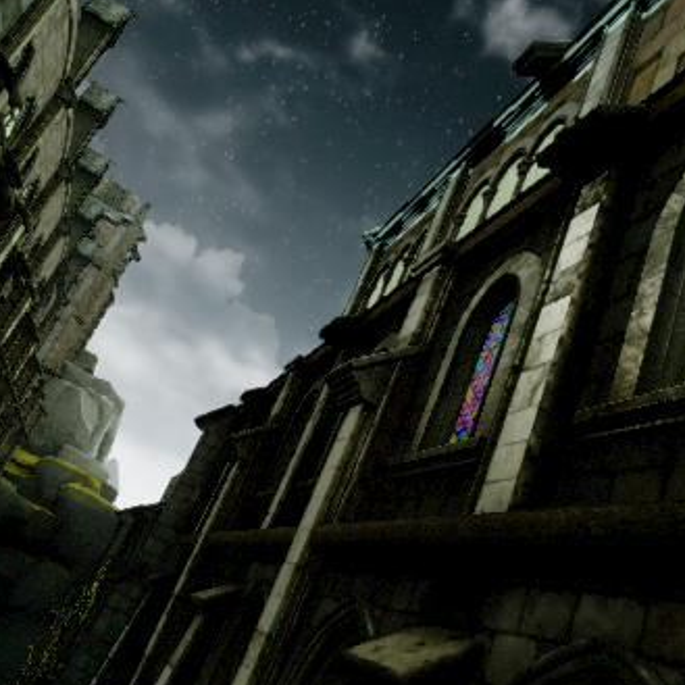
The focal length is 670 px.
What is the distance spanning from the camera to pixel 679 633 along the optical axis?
265cm

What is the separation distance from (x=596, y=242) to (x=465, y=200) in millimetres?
8491

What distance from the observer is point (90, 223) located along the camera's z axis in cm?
4301

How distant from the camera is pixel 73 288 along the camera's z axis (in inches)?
2001

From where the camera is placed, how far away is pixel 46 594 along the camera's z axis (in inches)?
1359

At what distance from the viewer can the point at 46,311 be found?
4579 centimetres

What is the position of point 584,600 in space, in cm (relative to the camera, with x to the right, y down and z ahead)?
(112, 122, 317)

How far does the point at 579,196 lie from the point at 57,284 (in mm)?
44393

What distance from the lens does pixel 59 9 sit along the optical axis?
22.3m

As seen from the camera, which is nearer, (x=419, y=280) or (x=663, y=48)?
(x=419, y=280)

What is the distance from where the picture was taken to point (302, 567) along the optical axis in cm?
611

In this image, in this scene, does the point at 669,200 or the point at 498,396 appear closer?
the point at 669,200

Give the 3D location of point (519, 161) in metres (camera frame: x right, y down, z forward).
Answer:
(3.01, -3.09, 12.01)

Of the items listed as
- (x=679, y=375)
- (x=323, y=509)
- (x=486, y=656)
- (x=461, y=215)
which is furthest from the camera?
(x=461, y=215)

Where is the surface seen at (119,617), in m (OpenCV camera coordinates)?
(-4.97, 6.12, 14.12)

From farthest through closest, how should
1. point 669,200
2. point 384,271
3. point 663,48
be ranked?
point 384,271 > point 663,48 > point 669,200

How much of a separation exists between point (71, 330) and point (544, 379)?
50.7 m

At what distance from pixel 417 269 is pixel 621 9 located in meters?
5.58

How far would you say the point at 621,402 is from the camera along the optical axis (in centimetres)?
385

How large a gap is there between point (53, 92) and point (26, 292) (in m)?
8.27

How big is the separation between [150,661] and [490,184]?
9.82m

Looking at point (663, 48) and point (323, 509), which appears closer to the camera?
point (323, 509)

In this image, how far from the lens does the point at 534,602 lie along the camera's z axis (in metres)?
3.46
